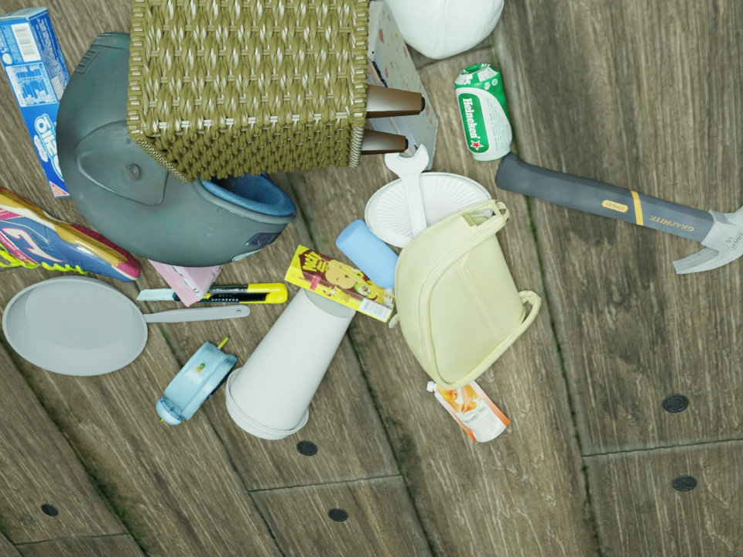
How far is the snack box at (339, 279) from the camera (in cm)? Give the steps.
Edge pixels: (290, 261), (393, 305)
True span across the view ≈ 15.1 cm
Apparent span = √((393 − 290)² + (305 − 261)²) = 112 px
Focal length ≈ 710 px
Depth = focal length × true span ÷ apparent span = 710 × 15.1 ÷ 112 = 95.7 cm
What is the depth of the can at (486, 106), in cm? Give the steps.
Edge pixels: (474, 65), (494, 159)
True span across the view ≈ 11.1 cm
Apparent span = √((494 − 474)² + (159 − 65)²) = 96 px
Depth = focal length × true span ÷ apparent span = 710 × 11.1 ÷ 96 = 82.1 cm
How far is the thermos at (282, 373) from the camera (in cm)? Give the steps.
Edge pixels: (315, 293), (252, 434)
True span across the view ≈ 22.0 cm
Apparent span = √((315 − 252)² + (434 − 293)²) = 154 px
Depth = focal length × true span ÷ apparent span = 710 × 22.0 ÷ 154 = 101.4 cm
